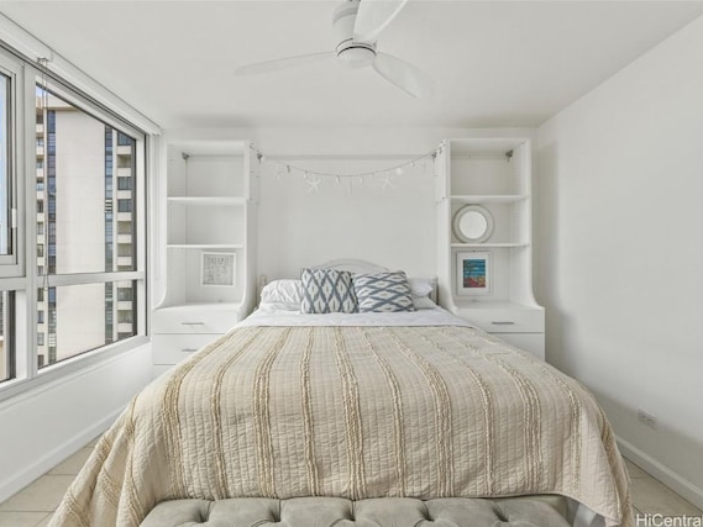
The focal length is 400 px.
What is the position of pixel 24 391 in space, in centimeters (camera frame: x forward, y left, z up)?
(202, 167, -65)

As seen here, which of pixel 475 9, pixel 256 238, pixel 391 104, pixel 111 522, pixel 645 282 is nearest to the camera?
pixel 111 522

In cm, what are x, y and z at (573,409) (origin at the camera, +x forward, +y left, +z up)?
(131, -71, -47)

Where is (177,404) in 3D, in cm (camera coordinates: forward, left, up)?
(126, 55, -44)

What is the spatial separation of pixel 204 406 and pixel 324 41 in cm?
181

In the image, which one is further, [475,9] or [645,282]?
[645,282]

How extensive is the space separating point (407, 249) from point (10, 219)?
2672 millimetres

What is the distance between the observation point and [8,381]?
197 centimetres

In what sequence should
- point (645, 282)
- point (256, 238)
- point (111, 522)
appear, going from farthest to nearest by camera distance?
point (256, 238) > point (645, 282) > point (111, 522)

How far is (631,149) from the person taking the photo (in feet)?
7.68

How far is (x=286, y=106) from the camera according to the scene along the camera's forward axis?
2966 millimetres

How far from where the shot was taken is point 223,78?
250 centimetres

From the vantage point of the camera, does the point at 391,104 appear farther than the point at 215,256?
No

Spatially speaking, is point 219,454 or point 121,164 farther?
point 121,164

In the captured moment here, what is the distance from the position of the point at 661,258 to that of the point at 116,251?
3.56 m

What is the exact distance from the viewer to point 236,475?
4.08 feet

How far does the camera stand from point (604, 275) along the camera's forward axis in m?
2.59

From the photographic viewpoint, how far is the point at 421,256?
351 cm

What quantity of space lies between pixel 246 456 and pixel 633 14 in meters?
2.45

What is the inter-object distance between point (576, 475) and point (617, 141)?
2.05 m

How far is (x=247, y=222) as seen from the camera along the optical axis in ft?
10.4

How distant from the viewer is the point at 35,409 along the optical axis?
6.78 ft

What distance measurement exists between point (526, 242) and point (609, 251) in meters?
0.69
